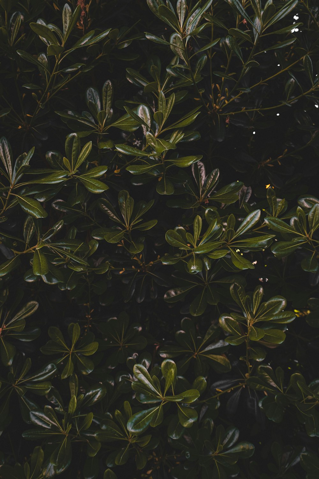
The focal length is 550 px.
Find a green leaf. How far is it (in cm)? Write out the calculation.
Position in the image: (141, 420)
Edges: (129, 430), (159, 406)
Apparent size = sqrt((159 - 129)^2 + (430 - 406)^2) = 38 px
Real size ≈ 6.3 cm
Distance from the camera = focal length * real size / apparent size = 550 * 6.3 / 38 = 91.2 cm
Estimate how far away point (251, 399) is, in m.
1.03
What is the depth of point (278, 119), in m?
1.12
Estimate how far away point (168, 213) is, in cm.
106.6
